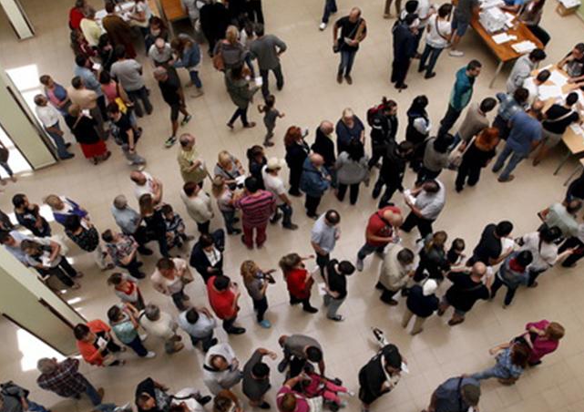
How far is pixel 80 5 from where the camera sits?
8.38 meters

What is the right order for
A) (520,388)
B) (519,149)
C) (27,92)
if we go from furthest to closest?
(27,92) > (519,149) > (520,388)

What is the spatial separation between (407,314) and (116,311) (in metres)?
3.36

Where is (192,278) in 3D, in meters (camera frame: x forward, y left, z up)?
(6.31, 1.18, -0.87)

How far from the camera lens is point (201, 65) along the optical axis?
938 cm

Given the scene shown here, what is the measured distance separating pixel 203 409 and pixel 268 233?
263 cm

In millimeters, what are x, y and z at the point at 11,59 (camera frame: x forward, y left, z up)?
(9533, 4897, 2559)

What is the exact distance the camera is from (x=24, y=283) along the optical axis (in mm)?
5148

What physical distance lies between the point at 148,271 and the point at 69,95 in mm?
2653

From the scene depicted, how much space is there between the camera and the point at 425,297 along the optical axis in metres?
5.63

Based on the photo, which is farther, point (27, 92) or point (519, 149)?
point (27, 92)

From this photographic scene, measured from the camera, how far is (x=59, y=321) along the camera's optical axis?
584 cm

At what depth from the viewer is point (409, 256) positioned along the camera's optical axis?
557 centimetres

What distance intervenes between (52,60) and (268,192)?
5.53 m

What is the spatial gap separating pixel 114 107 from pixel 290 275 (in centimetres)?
356

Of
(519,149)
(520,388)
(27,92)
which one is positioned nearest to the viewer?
(520,388)

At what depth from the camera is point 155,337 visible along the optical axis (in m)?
6.54

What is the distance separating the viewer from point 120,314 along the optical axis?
18.5ft

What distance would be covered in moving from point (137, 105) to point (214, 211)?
96.5 inches

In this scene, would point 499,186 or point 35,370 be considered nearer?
point 35,370

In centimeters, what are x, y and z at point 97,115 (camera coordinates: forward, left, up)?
(801, 289, 135)

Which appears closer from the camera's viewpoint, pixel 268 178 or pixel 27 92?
pixel 268 178

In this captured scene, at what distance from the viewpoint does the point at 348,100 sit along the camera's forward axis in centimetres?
873
